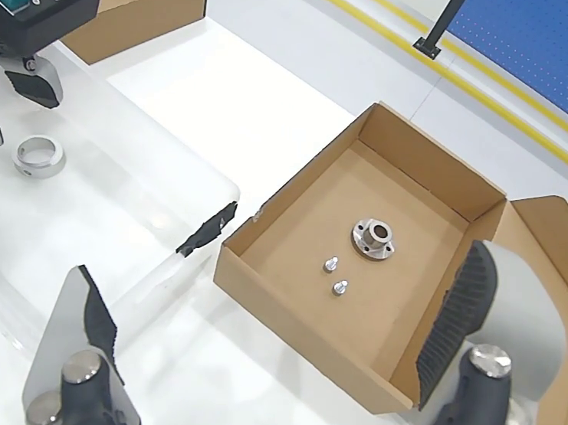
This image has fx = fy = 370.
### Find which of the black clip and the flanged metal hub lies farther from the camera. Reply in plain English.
Probably the flanged metal hub.

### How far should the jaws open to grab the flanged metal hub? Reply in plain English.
Roughly 0.05 m.

